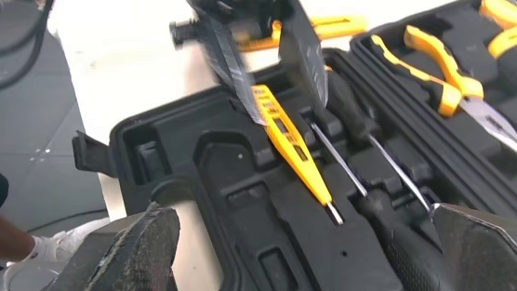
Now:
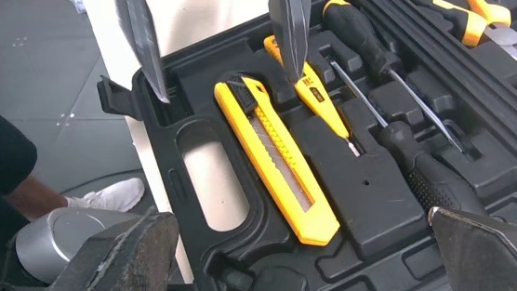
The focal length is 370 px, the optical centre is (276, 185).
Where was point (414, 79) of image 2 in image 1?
[392, 146]
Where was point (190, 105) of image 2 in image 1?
[168, 163]
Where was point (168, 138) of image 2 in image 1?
[143, 198]
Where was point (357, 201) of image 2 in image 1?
[335, 272]
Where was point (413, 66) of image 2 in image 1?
[391, 133]
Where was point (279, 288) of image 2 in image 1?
out of view
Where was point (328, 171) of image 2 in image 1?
[306, 239]
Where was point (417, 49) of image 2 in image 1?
[395, 117]
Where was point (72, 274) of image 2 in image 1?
on the gripper
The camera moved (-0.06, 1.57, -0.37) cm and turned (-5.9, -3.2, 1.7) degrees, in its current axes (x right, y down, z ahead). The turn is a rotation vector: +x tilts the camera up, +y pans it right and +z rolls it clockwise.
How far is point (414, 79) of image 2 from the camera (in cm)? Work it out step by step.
In image 1: (392, 146)
Lens distortion: small
Without the rotation = (392, 146) rotated by (5.9, 3.2, -1.7) degrees = (416, 102)
Disparity in y = 102 - 79 = 23 px
Pixels from centre = 102 - 185 = -83 px
Depth = (focal length * move down - pixels from centre * move ahead) / disparity = (370 * 1.57 - (-83) * (-0.37)) / 23 = (580.9 - 30.71) / 23 = 550.19 / 23 = 23.9 cm
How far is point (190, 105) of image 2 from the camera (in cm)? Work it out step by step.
In image 1: (168, 163)
Lens distortion: small
Without the rotation = (168, 163) rotated by (5.9, 3.2, -1.7) degrees = (188, 128)
Disparity in y = 128 - 105 = 23 px
Pixels from centre = 128 - 185 = -57 px
Depth = (focal length * move down - pixels from centre * move ahead) / disparity = (370 * 1.57 - (-57) * (-0.37)) / 23 = (580.9 - 21.09) / 23 = 559.81 / 23 = 24.3 cm
